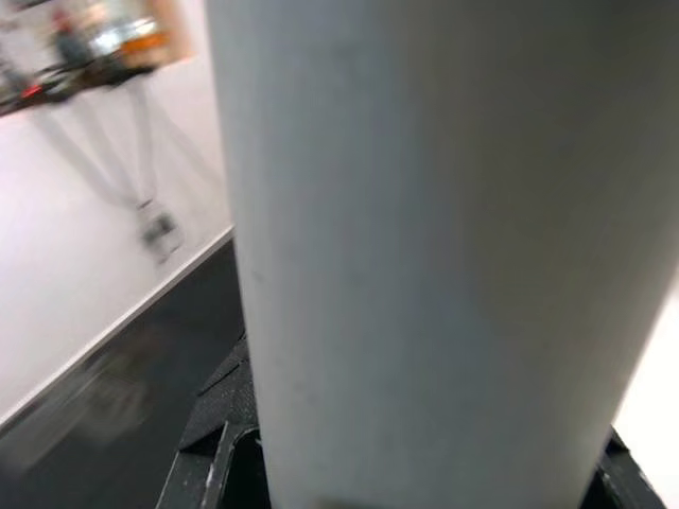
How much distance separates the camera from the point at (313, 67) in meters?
0.042
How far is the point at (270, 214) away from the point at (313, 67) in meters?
0.017
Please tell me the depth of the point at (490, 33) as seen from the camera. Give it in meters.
0.037
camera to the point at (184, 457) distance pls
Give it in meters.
0.064
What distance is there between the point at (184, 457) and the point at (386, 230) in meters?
0.047
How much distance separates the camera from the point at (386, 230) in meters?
0.045
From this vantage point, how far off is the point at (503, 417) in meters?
0.052
